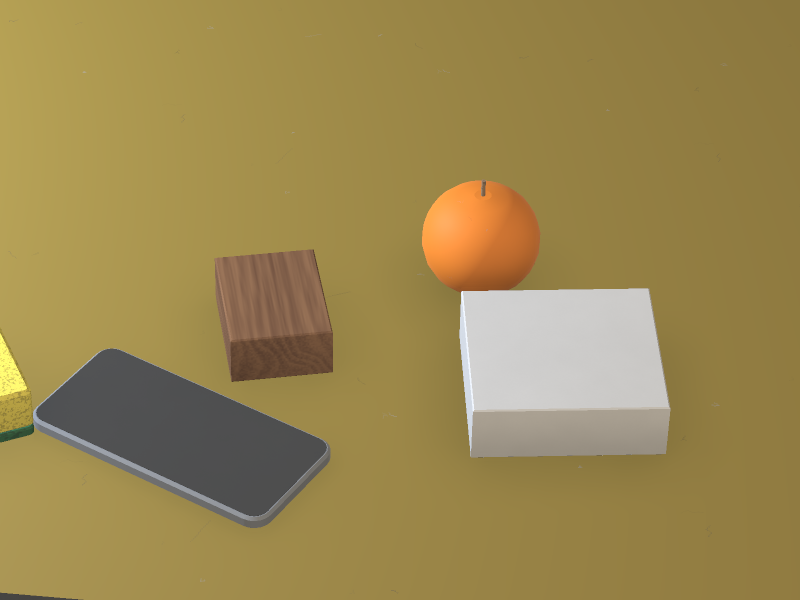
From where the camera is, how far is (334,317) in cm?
164.4

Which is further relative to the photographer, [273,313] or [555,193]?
[555,193]

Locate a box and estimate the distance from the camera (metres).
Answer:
(563, 373), 1.557 metres

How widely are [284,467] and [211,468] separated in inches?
1.52

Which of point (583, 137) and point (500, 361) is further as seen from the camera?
point (583, 137)

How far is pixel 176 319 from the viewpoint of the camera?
164.0cm

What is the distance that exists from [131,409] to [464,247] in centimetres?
20.9

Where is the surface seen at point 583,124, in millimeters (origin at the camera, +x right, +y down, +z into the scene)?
(114, -109, 1794)

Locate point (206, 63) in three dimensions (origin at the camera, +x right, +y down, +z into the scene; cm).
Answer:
(-12.3, -15.0, 183.8)

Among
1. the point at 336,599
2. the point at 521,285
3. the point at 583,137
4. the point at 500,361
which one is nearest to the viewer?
the point at 336,599

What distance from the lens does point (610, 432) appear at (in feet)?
5.074

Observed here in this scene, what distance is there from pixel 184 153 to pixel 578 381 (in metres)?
0.337

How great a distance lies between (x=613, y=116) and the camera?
70.90 inches

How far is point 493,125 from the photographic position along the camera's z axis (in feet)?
5.877

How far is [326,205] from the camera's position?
1725 mm

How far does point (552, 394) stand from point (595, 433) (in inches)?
1.23

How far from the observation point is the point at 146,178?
5.718ft

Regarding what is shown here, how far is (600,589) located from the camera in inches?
58.22
